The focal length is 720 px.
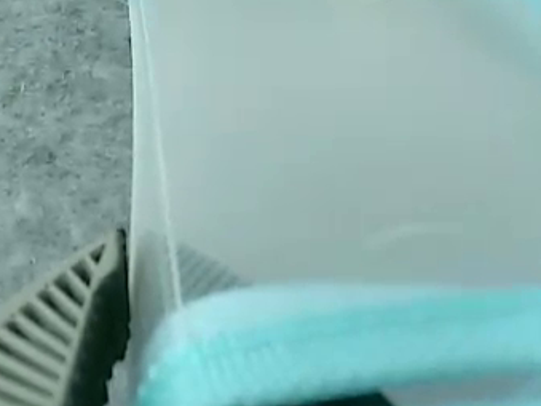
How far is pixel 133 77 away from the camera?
0.231 m

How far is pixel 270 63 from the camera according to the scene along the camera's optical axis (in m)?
0.227

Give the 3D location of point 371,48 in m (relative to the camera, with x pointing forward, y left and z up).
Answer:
(0.238, -0.033, 0.051)

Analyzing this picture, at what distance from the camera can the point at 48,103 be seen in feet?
0.735

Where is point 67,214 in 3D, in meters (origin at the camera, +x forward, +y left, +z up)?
(0.206, 0.059, -0.004)

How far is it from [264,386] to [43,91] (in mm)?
166

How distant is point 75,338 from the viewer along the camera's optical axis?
0.322 feet

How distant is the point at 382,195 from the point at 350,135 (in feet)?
0.073

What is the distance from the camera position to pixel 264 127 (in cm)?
21.1

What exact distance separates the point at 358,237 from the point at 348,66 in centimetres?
6.5

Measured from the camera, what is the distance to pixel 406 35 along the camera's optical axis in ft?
0.801

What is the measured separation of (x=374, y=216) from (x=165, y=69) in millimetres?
79

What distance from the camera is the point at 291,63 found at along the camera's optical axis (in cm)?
22.9

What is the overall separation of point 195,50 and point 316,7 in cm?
4.9

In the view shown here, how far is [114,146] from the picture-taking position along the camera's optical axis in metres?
0.219

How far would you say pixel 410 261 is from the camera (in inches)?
7.54

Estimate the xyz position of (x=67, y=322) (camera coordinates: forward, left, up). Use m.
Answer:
(0.101, 0.028, -0.017)

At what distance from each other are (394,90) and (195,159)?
70 millimetres
